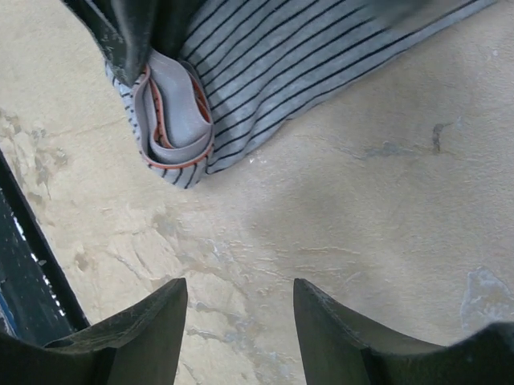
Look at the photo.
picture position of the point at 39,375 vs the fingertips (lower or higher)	lower
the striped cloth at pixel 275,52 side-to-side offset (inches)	0.7 right
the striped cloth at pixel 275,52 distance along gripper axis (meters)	0.075
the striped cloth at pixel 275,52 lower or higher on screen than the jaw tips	higher
